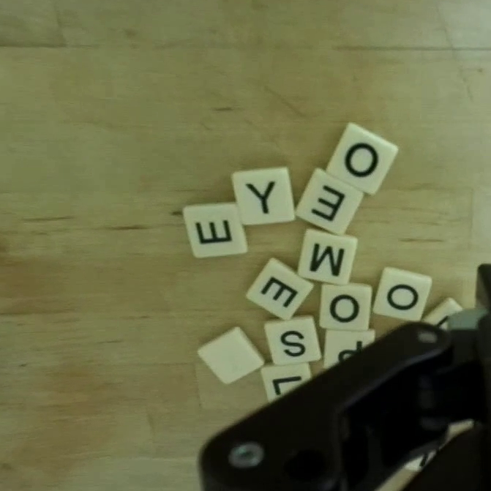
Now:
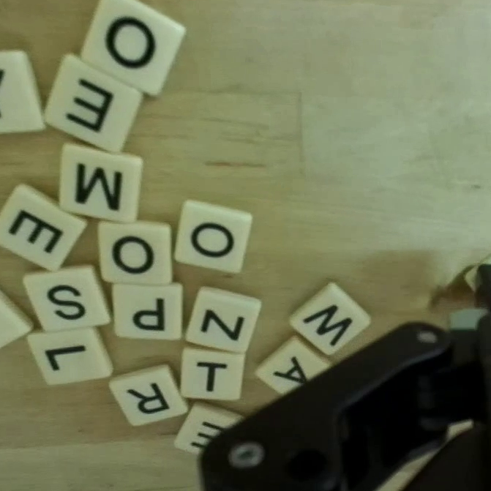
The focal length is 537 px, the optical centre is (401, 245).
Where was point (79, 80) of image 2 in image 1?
[323, 186]
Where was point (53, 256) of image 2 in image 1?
[288, 309]
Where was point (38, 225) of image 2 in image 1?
[281, 287]
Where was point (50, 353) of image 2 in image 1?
[275, 382]
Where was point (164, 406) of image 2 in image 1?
hidden
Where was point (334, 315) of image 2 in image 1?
hidden
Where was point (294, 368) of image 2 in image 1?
hidden
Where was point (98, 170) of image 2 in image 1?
[328, 248]
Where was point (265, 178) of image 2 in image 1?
[442, 249]
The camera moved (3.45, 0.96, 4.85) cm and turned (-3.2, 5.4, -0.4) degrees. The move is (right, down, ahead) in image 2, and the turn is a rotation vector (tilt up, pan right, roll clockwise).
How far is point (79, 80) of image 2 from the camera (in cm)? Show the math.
Same point in image 1: (323, 186)
Lens distortion: small
Corrected for the turn = (323, 186) rotated by (3.2, -5.4, 0.4) degrees = (270, 153)
Disparity in x = 270 - 79 = 191 px
Pixels from centre = 270 - 401 = -131 px
Depth = (focal length · move right - pixels from centre · move ahead) / disparity = (537 · 3.45 - (-131) · 4.85) / 191 = (1852.65 - (-635.35)) / 191 = 2488 / 191 = 13.0 cm
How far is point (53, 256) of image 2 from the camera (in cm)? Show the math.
Same point in image 1: (288, 309)
Lens distortion: small
Corrected for the turn = (288, 309) rotated by (3.2, -5.4, 0.4) degrees = (234, 279)
Disparity in x = 234 - 53 = 181 px
Pixels from centre = 234 - 401 = -167 px
Depth = (focal length · move right - pixels from centre · move ahead) / disparity = (537 · 3.45 - (-167) · 4.85) / 181 = (1852.65 - (-809.95)) / 181 = 2662.6 / 181 = 14.7 cm
